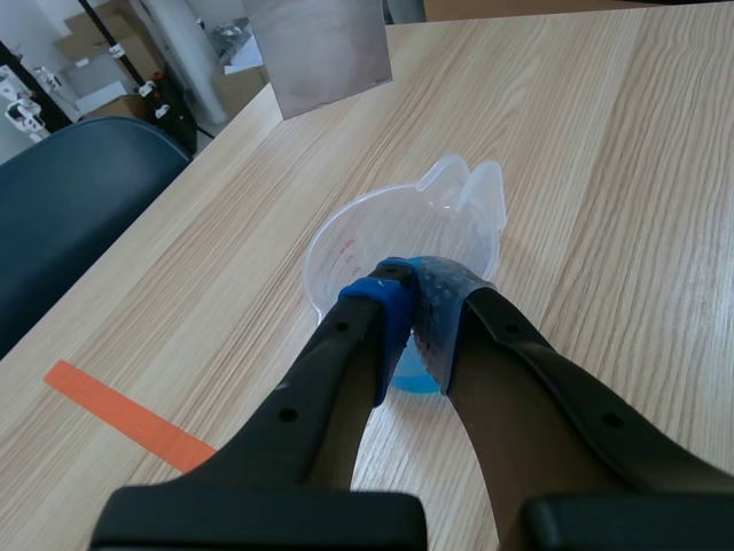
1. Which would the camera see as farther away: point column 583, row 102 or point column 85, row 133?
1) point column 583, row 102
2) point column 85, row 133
2)
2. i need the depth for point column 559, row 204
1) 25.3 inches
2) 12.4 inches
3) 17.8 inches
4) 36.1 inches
2)
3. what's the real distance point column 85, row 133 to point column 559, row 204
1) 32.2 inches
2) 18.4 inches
2)
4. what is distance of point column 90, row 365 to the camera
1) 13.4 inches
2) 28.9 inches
1)
